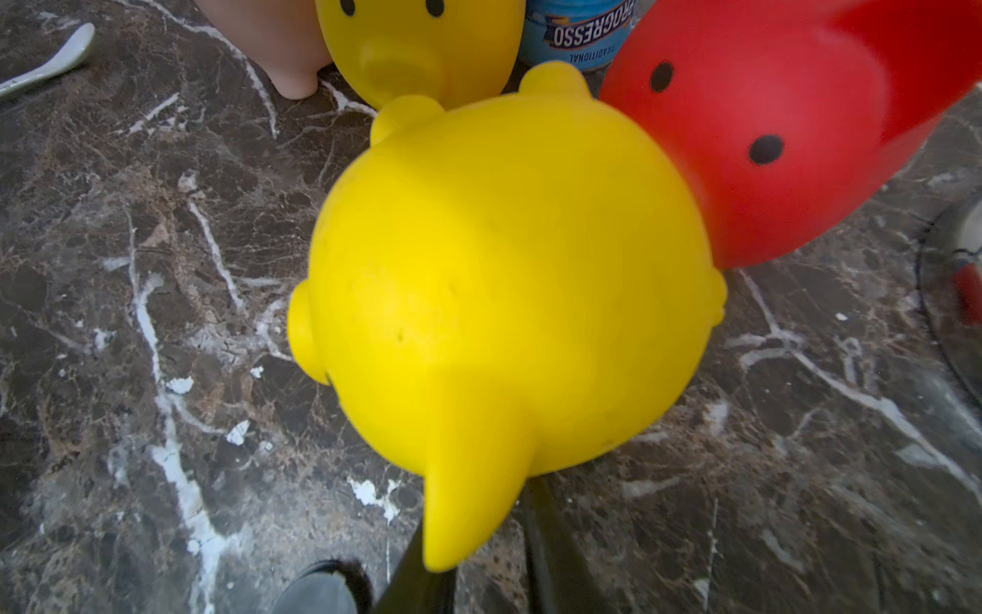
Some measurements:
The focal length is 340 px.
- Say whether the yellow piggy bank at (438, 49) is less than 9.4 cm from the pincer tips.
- No.
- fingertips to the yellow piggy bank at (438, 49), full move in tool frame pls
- 2.3 cm to the left; 11.3 cm up; 11.2 cm forward.
